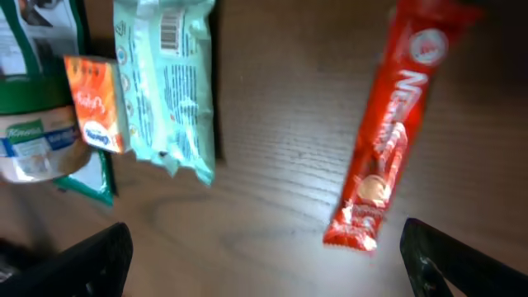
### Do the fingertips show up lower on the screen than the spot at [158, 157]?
Yes.

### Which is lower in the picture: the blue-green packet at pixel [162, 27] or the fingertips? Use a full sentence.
The fingertips are lower in the picture.

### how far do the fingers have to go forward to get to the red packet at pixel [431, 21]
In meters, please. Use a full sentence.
Along the tool axis, the red packet at pixel [431, 21] sits beyond the tool tip by 0.056 meters.

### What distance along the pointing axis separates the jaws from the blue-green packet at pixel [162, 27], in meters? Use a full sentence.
The axial distance from the jaws to the blue-green packet at pixel [162, 27] is 0.112 meters.

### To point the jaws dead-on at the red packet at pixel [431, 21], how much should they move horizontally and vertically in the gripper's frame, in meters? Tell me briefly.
You'd move 0.074 meters to the right and 0.073 meters up.

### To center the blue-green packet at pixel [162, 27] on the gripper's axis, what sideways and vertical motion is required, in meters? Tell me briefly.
Go 0.063 meters to the left and 0.070 meters up.

